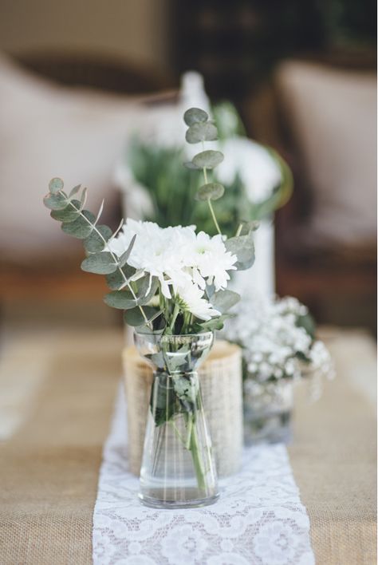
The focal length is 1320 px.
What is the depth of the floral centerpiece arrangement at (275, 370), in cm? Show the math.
Edges: (277, 298), (277, 441)
Real span ≈ 14.1 cm
Span in pixels = 441 − 298 = 143 px
Depth = focal length × real span / span in pixels = 1320 × 14.1 / 143 = 130.2 cm
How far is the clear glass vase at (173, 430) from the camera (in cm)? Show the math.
Edges: (179, 335), (178, 508)
Real span ≈ 15.0 cm
Span in pixels = √((179 − 178)² + (508 − 335)²) = 173 px
Depth = focal length × real span / span in pixels = 1320 × 15.0 / 173 = 114.5 cm
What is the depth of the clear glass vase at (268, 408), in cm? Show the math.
Edges: (270, 382), (270, 442)
Real span ≈ 6.0 cm
Span in pixels = 442 − 382 = 60 px
Depth = focal length × real span / span in pixels = 1320 × 6.0 / 60 = 132.0 cm
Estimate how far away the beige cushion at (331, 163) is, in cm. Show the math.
Edges: (328, 68), (327, 240)
Real span ≈ 35.6 cm
Span in pixels = √((328 − 327)² + (240 − 68)²) = 172 px
Depth = focal length × real span / span in pixels = 1320 × 35.6 / 172 = 273.2 cm
